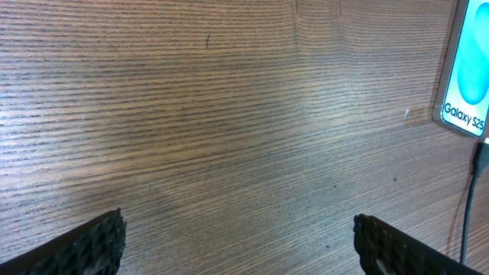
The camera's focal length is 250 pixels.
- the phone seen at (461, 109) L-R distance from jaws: 19.5 centimetres right
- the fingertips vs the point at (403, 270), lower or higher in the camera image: higher
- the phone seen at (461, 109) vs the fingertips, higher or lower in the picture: higher
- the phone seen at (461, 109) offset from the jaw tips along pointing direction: 14.0 centimetres
